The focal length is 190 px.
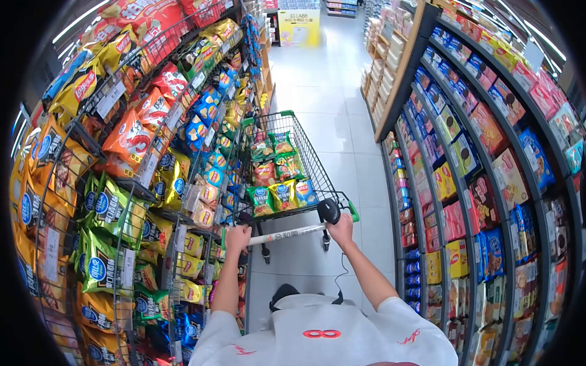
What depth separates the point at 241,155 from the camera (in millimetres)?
1448

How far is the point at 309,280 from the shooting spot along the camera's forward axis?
148.1cm

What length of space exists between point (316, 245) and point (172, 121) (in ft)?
4.693

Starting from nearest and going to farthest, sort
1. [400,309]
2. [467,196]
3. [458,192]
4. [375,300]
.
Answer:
[400,309] → [375,300] → [467,196] → [458,192]

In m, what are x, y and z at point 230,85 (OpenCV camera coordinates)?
(-0.376, -0.577, 0.988)

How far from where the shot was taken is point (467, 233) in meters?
0.659

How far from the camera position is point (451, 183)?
34.23 inches

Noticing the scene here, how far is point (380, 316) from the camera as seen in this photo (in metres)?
0.307

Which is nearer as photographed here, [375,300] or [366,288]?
[375,300]

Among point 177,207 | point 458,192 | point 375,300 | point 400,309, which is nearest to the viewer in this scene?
point 400,309

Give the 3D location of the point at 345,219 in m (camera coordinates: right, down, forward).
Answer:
(0.178, 0.123, 0.621)

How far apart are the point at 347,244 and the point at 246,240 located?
0.348 m

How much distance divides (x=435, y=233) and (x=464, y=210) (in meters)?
0.434

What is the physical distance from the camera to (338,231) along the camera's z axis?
604mm

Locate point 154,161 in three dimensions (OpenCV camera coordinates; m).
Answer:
(-0.419, -0.064, 0.467)

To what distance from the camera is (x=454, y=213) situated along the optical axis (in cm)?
81.0

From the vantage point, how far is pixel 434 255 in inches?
38.17

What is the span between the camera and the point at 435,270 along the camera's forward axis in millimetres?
909

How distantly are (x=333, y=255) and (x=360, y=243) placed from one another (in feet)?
0.944

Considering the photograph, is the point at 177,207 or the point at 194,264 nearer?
the point at 177,207

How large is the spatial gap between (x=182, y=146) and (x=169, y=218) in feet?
1.308

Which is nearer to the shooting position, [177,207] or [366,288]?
[366,288]

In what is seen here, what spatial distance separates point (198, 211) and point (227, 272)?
1.540 ft
